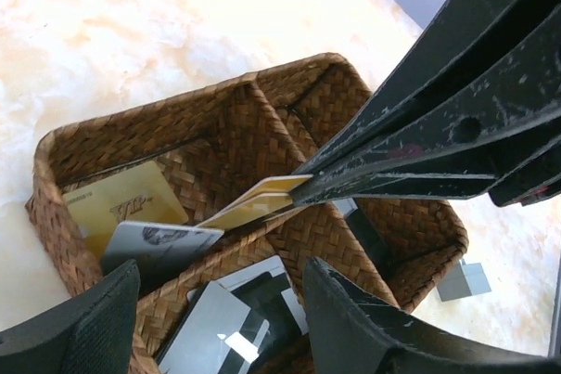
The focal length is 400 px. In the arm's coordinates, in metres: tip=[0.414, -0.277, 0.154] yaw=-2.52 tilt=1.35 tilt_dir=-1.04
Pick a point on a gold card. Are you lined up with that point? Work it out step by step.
Gold card: at (133, 196)
Where the gripper would land, going straight down: (145, 330)
Error right in the picture ≈ -0.018 m
Error up in the picture ≈ 0.090 m
Picture right, in the arm's axes = (cos(yaw), sin(yaw)) = (cos(-2.52), sin(-2.52)) = (-0.813, -0.582)
Picture up, in the arm's axes = (-sin(yaw), cos(yaw)) = (0.582, -0.813)
Move = error right × picture right + error up × picture up = -0.018 × (-0.813, -0.582) + 0.090 × (0.582, -0.813) = (0.067, -0.063) m
Goal = tip + move = (0.414, -0.277) + (0.067, -0.063) = (0.481, -0.340) m
Distance to move = √(0.067² + (-0.063)²) = 0.092 m
Lined up (within 0.02 m)? 0.092 ≥ 0.02, so no
